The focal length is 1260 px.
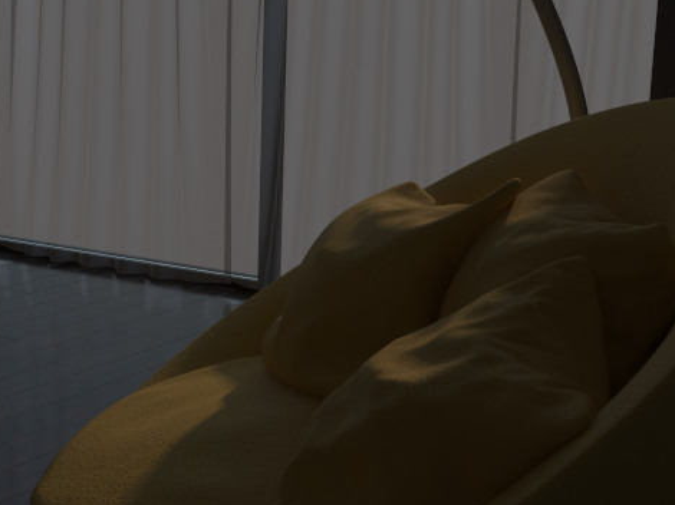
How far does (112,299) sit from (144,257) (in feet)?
1.14

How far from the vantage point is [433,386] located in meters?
1.58

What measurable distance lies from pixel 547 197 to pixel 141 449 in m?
0.79

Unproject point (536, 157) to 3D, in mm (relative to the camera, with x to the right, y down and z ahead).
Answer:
(402, -193, 2531)

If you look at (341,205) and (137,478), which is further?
(341,205)

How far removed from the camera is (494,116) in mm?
4073

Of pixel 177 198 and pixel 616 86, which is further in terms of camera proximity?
pixel 177 198

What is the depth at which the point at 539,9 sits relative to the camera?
283 cm

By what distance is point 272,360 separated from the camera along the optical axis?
2.35 metres

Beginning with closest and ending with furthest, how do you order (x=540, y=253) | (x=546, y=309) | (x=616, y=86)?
(x=546, y=309)
(x=540, y=253)
(x=616, y=86)

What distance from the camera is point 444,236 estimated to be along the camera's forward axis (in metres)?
2.13

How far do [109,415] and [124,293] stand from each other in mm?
2365

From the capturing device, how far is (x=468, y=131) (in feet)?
13.5

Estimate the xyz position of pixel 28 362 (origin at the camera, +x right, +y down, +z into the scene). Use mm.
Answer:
(-896, 315, 3881)

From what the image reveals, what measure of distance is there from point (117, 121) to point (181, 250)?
1.81 ft

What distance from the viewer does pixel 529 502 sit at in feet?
4.43

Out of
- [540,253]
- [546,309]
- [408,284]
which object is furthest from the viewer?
[408,284]

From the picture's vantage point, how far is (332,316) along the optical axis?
7.21ft

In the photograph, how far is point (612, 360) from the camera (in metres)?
1.85

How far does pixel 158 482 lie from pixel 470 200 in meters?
0.96

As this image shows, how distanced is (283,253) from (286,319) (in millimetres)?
2262

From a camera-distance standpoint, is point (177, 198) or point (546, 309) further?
point (177, 198)

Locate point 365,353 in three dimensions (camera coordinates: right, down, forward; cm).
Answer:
(5, 17, 217)
